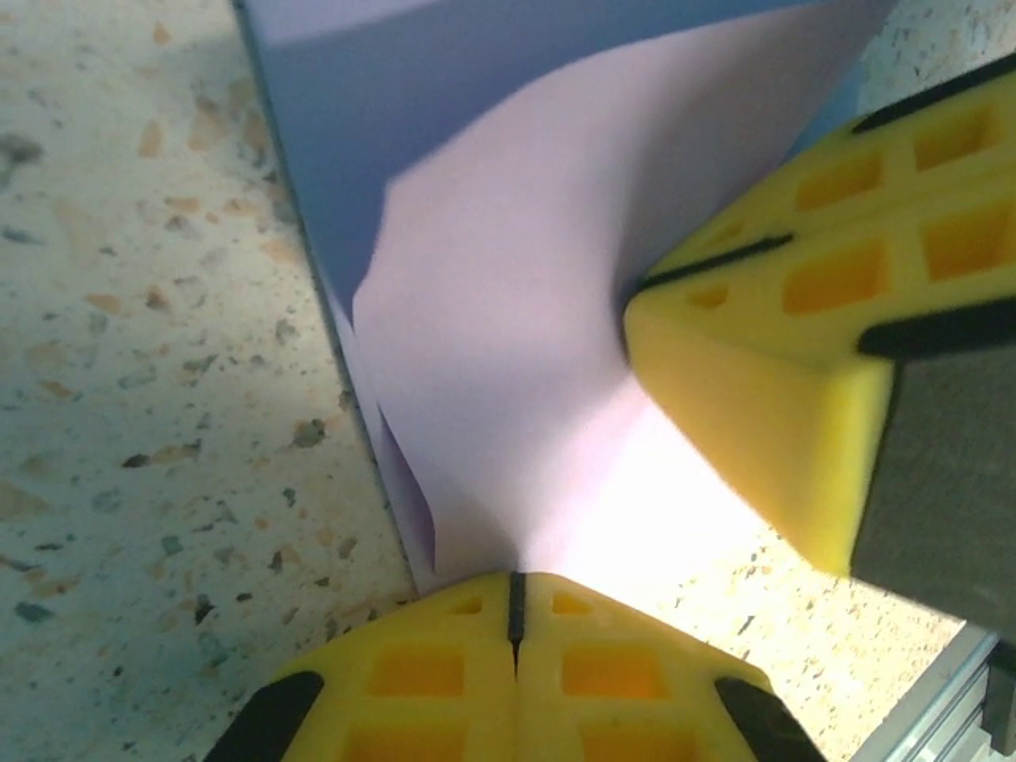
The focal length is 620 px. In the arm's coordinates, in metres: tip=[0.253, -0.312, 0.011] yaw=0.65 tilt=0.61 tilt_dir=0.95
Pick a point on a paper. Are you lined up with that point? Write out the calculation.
Paper: pixel (496, 157)
Going straight down, the gripper lands at: (509, 600)
Offset right in the picture ~ -0.002 m
Offset up in the picture ~ 0.065 m
Picture right, in the arm's axes = (cos(yaw), sin(yaw)) = (cos(0.65), sin(0.65)) = (0.796, 0.605)
Picture up, in the arm's axes = (-sin(yaw), cos(yaw)) = (-0.605, 0.796)
Move = offset right * picture right + offset up * picture up = -0.002 * (0.796, 0.605) + 0.065 * (-0.605, 0.796) = (-0.041, 0.051) m
Target = tip + move = (0.253, -0.312) + (-0.041, 0.051) = (0.212, -0.261) m
Distance to move = sqrt((-0.041)**2 + 0.051**2) = 0.065 m
Lined up (within 0.02 m)? 0.065 >= 0.02, so no
